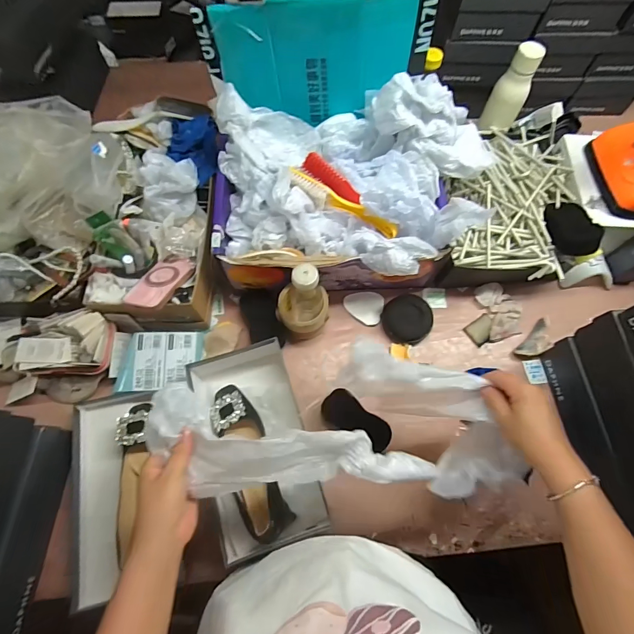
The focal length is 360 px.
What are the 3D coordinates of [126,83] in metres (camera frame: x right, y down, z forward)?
(-0.628, -0.766, 1.199)

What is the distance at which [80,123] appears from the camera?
634 millimetres

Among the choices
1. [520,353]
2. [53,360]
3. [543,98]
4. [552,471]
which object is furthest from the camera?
[543,98]

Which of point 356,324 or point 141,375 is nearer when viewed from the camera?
point 141,375

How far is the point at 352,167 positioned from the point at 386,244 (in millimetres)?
168

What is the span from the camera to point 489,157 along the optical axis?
0.613 meters

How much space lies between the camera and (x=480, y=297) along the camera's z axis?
27.93 inches

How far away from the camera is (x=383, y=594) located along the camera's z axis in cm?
29.5

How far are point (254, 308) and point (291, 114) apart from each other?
0.360 m

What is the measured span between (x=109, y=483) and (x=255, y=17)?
792 mm

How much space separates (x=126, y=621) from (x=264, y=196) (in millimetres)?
567

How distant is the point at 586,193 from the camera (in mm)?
686

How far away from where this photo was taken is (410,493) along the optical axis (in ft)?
1.948

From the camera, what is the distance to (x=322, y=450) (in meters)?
0.429

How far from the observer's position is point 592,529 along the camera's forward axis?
0.356 m

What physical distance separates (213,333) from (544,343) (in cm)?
61.3

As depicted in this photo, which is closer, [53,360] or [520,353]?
[53,360]

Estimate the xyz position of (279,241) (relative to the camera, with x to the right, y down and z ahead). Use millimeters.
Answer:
(-62, -125, 606)

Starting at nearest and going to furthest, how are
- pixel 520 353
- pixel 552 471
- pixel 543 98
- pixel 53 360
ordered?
1. pixel 552 471
2. pixel 53 360
3. pixel 520 353
4. pixel 543 98

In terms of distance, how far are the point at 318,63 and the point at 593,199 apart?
55.0 centimetres

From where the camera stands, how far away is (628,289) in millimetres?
738

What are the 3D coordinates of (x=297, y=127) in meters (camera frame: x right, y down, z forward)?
(-0.035, -0.346, 0.664)

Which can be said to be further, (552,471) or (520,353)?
(520,353)
